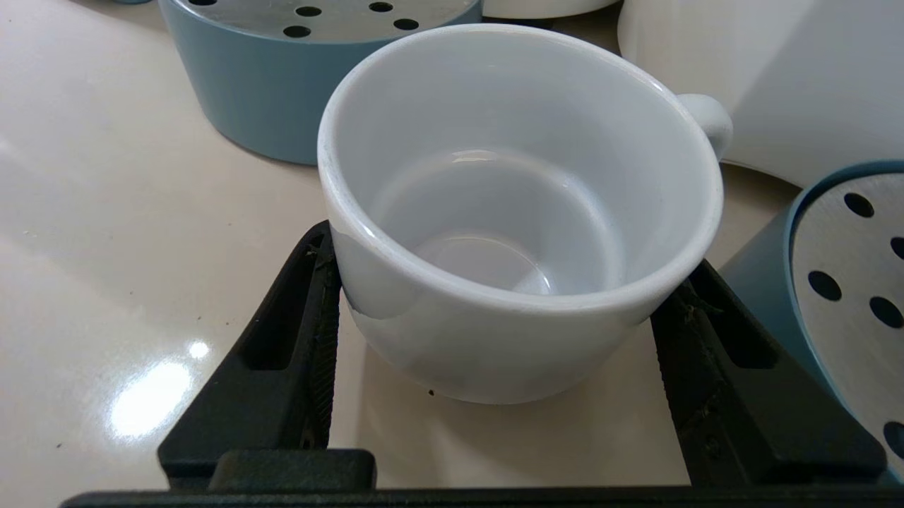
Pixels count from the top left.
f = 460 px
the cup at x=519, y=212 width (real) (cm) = 7
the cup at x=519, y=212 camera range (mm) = 135
